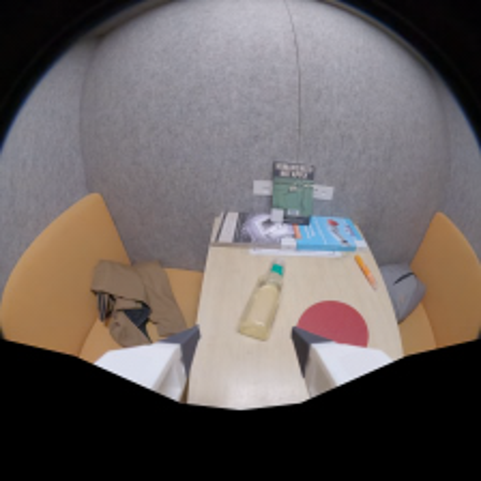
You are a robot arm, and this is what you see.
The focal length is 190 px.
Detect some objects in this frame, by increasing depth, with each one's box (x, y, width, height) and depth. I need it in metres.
- bottle with green cap: [238, 260, 45, 81], 0.337 m
- red round mat: [298, 301, 71, 47], 0.356 m
- green book: [273, 161, 41, 64], 0.581 m
- blue book: [294, 217, 71, 34], 0.588 m
- brown jacket: [92, 260, 95, 88], 0.608 m
- magazine: [213, 213, 152, 38], 0.616 m

